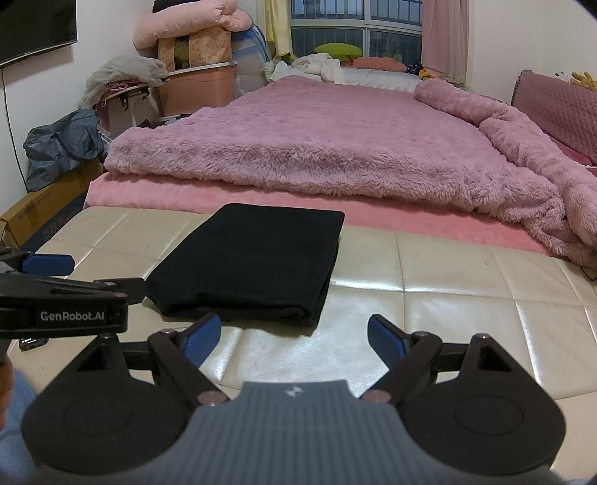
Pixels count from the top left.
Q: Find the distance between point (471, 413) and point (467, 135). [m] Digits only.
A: 1.213
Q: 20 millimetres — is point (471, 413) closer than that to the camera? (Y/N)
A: N
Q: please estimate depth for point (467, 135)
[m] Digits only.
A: 0.918
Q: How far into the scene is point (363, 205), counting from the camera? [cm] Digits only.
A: 55.1
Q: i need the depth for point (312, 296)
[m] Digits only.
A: 0.348
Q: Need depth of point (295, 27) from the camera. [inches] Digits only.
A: 89.5
